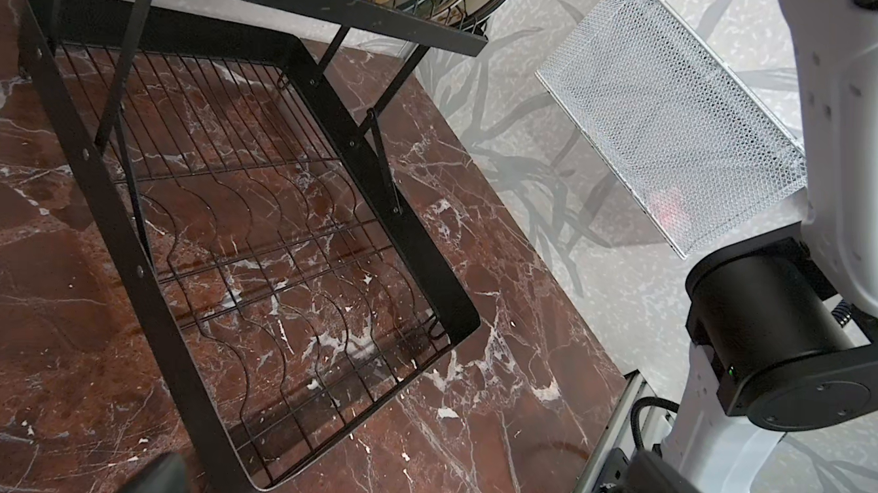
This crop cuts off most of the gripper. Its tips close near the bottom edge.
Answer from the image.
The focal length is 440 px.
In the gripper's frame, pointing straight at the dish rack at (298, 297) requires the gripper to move down.
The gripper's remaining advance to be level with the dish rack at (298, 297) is 11.5 in.
